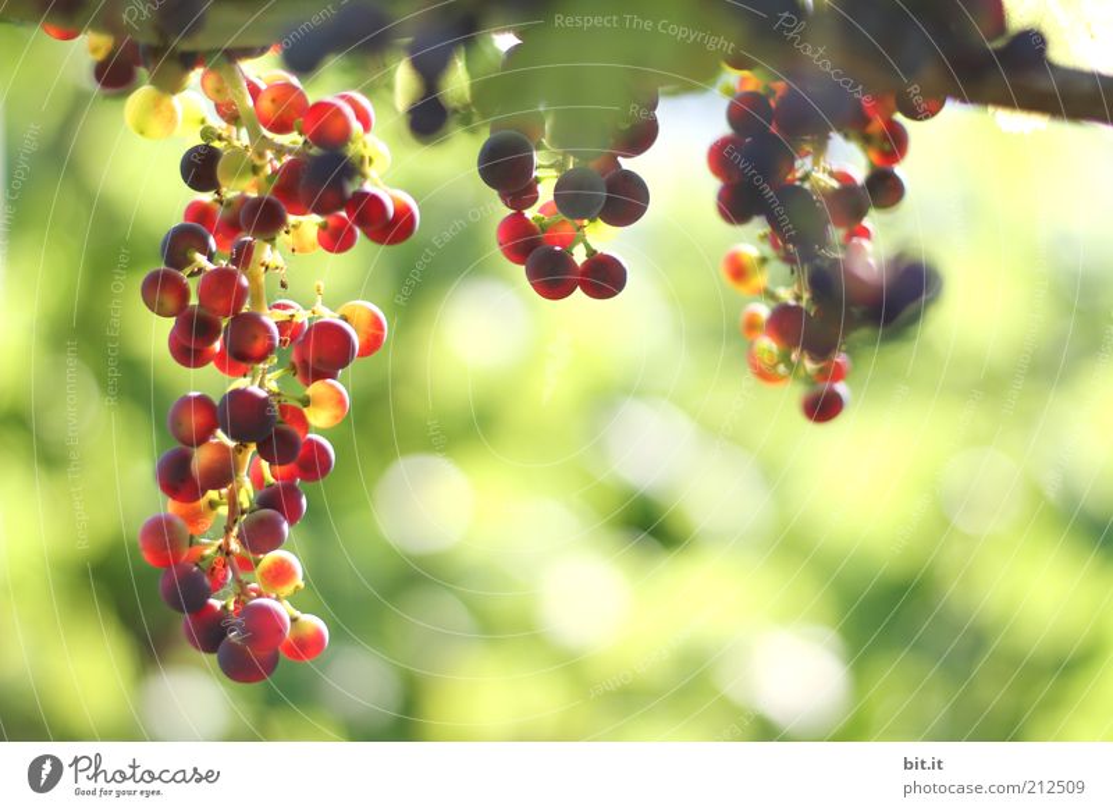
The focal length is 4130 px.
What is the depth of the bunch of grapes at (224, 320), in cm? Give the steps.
Edge pixels: (232, 62), (255, 684)
Physical size ≈ 16.1 cm
Size in pixels = √((255 − 232)² + (684 − 62)²) = 622 px
Distance from the camera = focal length × physical size / size in pixels = 4130 × 16.1 / 622 = 106.9 cm
